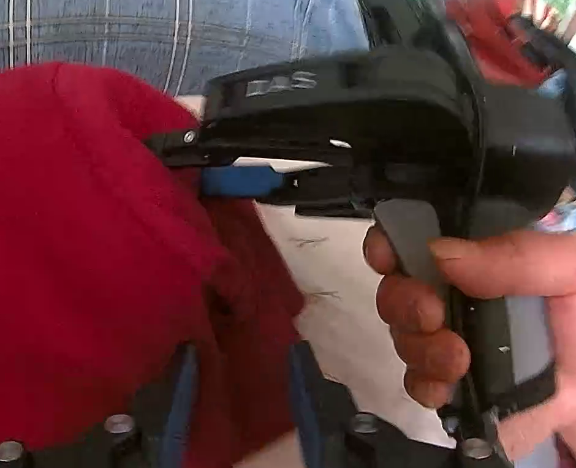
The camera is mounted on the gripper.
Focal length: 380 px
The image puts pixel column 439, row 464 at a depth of 6.9 cm.
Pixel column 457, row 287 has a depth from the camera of 12.0 cm.
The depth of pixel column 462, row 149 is 11.0 cm.
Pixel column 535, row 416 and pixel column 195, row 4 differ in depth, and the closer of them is pixel column 535, row 416.
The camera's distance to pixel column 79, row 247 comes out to 12.2 cm.
